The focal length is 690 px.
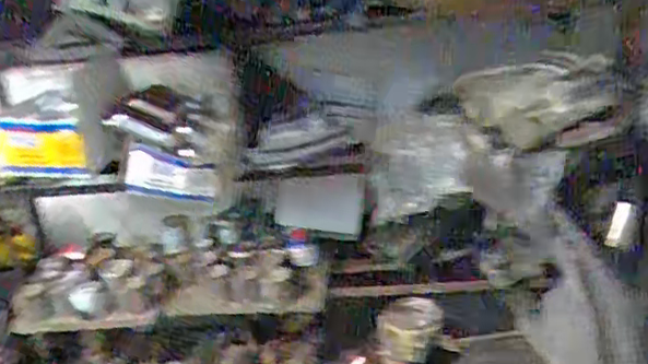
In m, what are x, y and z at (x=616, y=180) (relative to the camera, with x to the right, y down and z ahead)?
(0.654, -0.002, 1.550)

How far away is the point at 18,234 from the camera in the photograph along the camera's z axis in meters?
1.707

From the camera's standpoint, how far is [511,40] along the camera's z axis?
4.522ft

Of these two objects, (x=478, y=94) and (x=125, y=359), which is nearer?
(x=478, y=94)

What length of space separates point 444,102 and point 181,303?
823 mm

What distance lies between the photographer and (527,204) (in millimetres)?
1503

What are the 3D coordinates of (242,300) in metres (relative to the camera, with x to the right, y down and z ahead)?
(-0.202, 0.291, 1.705)

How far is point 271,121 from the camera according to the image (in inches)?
56.58

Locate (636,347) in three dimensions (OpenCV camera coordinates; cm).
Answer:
(64.6, 34.1, 143.4)

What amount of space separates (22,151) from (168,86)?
1.235 ft

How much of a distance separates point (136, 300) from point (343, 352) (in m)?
0.543

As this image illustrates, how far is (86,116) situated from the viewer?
1578mm

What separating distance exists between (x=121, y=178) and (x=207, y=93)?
295 millimetres

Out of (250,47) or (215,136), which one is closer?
(250,47)

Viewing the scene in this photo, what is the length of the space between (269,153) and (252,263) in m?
0.366

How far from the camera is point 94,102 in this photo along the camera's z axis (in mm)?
1557

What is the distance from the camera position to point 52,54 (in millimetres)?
1532

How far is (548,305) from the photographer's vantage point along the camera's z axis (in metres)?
1.557

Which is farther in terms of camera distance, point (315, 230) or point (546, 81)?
point (315, 230)

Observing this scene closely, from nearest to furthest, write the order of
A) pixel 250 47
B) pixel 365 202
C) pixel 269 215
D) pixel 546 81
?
1. pixel 250 47
2. pixel 546 81
3. pixel 365 202
4. pixel 269 215

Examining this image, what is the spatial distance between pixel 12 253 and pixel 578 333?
53.04 inches

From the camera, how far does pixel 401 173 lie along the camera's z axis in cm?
151.7

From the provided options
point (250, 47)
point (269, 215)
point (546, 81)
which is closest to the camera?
point (250, 47)
